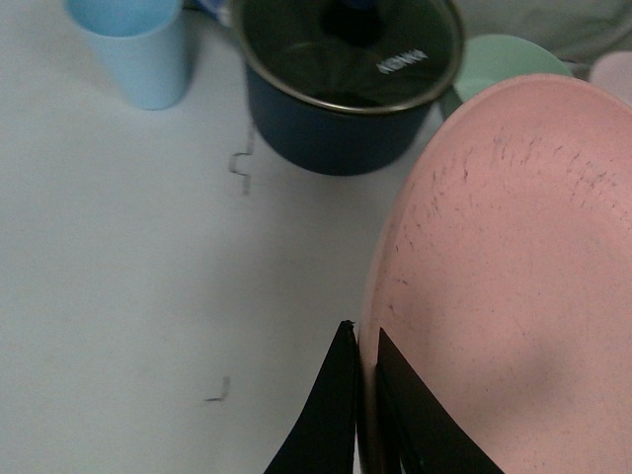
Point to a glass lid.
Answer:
(350,79)

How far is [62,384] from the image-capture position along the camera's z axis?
0.827 feet

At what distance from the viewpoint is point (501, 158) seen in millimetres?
154

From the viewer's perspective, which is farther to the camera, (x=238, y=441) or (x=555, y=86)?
(x=238, y=441)

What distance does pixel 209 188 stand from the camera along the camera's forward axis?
1.053 ft

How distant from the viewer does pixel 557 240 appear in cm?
16.4

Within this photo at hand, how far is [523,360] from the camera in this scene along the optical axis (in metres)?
0.141

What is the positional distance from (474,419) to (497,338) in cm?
2.9

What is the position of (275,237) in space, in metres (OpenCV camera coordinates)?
(-0.032, -0.004, 0.308)

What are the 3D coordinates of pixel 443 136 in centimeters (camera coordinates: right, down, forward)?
(4.0, -3.3, 12.1)

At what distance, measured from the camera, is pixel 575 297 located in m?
0.160

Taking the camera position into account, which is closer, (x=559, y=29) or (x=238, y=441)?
(x=238, y=441)

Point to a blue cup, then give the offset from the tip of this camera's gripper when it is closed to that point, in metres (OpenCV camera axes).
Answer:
(133, 49), offset (-0.136, -0.156, 0.171)

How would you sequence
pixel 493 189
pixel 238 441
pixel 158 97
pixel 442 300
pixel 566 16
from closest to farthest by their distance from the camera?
pixel 442 300 < pixel 493 189 < pixel 238 441 < pixel 158 97 < pixel 566 16

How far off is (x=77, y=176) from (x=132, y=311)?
0.126m

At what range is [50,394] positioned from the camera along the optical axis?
24.9 cm

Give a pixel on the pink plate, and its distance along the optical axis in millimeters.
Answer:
(513, 276), 147 millimeters

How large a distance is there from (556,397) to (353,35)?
24.6 centimetres

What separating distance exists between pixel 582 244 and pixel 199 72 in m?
0.340

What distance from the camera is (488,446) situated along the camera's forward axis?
0.128 metres
